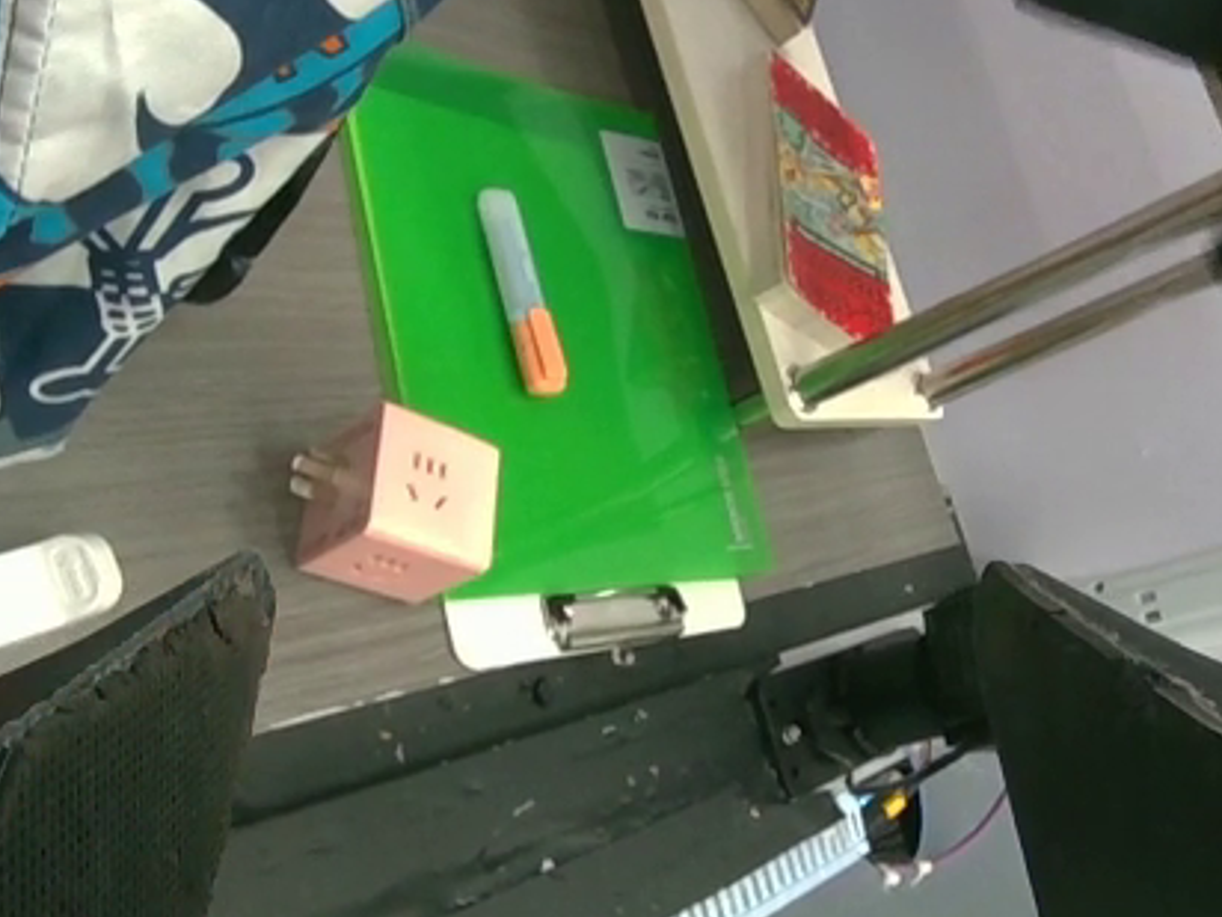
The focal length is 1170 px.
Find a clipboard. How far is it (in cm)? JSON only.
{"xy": [630, 494], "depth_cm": 64.5}
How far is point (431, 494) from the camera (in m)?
0.473
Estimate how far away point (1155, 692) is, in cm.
9.9
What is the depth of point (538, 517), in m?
0.590
